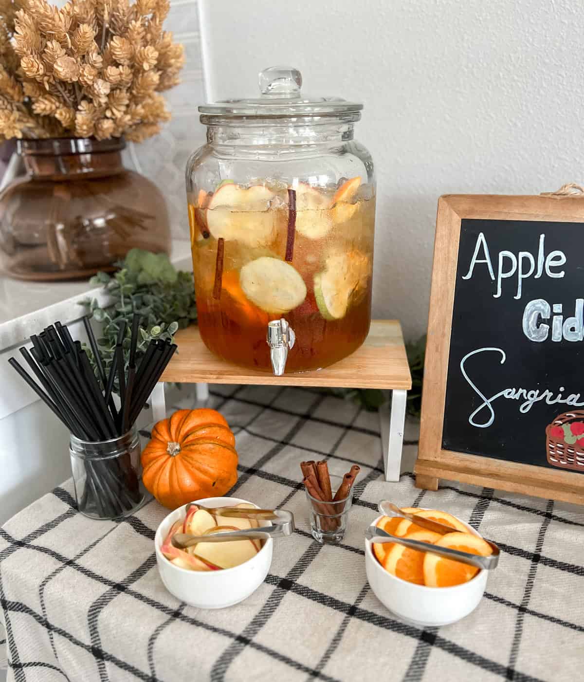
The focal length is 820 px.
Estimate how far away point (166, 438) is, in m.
0.908
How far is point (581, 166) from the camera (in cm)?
97.4
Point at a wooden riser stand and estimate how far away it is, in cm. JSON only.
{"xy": [343, 373], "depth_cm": 93.2}
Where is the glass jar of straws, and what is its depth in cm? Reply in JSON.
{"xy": [98, 408], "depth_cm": 86.4}
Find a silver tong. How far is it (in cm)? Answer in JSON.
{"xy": [428, 546], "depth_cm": 75.4}
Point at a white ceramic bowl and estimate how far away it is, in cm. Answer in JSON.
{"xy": [422, 595], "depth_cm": 73.0}
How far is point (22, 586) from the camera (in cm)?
82.2
